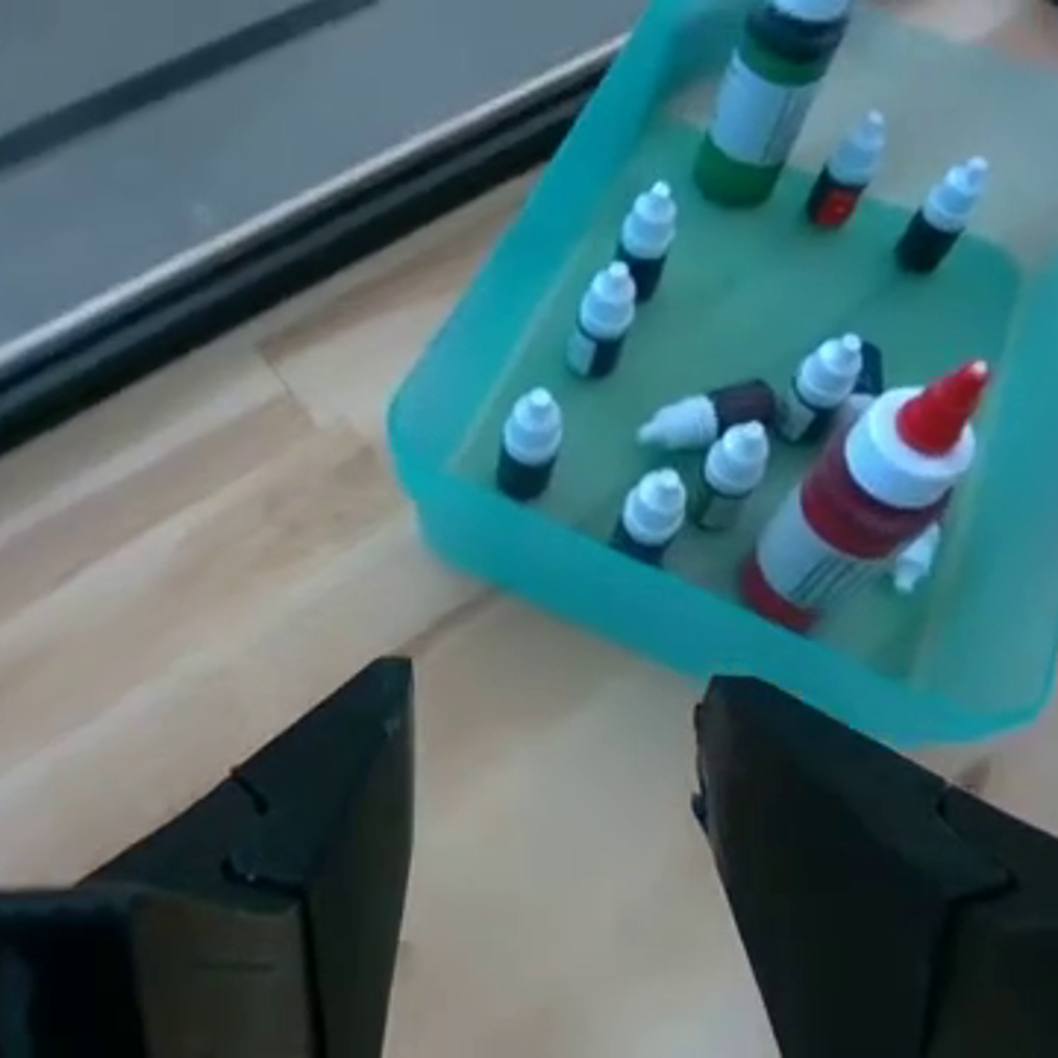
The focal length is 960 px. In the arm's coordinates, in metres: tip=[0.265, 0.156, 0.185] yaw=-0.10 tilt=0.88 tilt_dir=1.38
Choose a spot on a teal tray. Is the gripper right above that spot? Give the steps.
Teal tray: at (927, 665)
Going straight down, the gripper lands at: (452, 934)
Error right in the picture ≈ 0.151 m
Error up in the picture ≈ 0.079 m
Picture right, in the arm's axes = (cos(yaw), sin(yaw)) = (cos(-0.10), sin(-0.10)) = (0.995, -0.100)
Picture up, in the arm's axes = (-sin(yaw), cos(yaw)) = (0.100, 0.995)
Move = error right · picture right + error up · picture up = 0.151 · (0.995, -0.100) + 0.079 · (0.100, 0.995) = (0.158, 0.064) m
Goal = tip + move = (0.265, 0.156) + (0.158, 0.064) = (0.423, 0.220) m
Length of the move = √(0.158² + 0.064²) = 0.170 m
Lined up (within 0.02 m)? 0.170 ≥ 0.02, so no
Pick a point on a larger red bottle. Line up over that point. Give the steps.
Larger red bottle: at (868, 501)
Going straight down, the gripper lands at: (452, 934)
Error right in the picture ≈ 0.097 m
Error up in the picture ≈ 0.091 m
Picture right, in the arm's axes = (cos(yaw), sin(yaw)) = (cos(-0.10), sin(-0.10)) = (0.995, -0.100)
Picture up, in the arm's axes = (-sin(yaw), cos(yaw)) = (0.100, 0.995)
Move = error right · picture right + error up · picture up = 0.097 · (0.995, -0.100) + 0.091 · (0.100, 0.995) = (0.106, 0.081) m
Goal = tip + move = (0.265, 0.156) + (0.106, 0.081) = (0.371, 0.237) m
Length of the move = √(0.106² + 0.081²) = 0.133 m
Lined up to begin with (within 0.02 m)? 0.133 ≥ 0.02, so no
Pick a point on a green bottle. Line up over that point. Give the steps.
Green bottle: at (777, 60)
Going straight down, the gripper lands at: (452, 934)
Error right in the picture ≈ 0.103 m
Error up in the picture ≈ 0.275 m
Picture right, in the arm's axes = (cos(yaw), sin(yaw)) = (cos(-0.10), sin(-0.10)) = (0.995, -0.100)
Picture up, in the arm's axes = (-sin(yaw), cos(yaw)) = (0.100, 0.995)
Move = error right · picture right + error up · picture up = 0.103 · (0.995, -0.100) + 0.275 · (0.100, 0.995) = (0.130, 0.263) m
Goal = tip + move = (0.265, 0.156) + (0.130, 0.263) = (0.395, 0.419) m
Length of the move = √(0.130² + 0.263²) = 0.293 m
Lined up to begin with (within 0.02 m)? 0.293 ≥ 0.02, so no
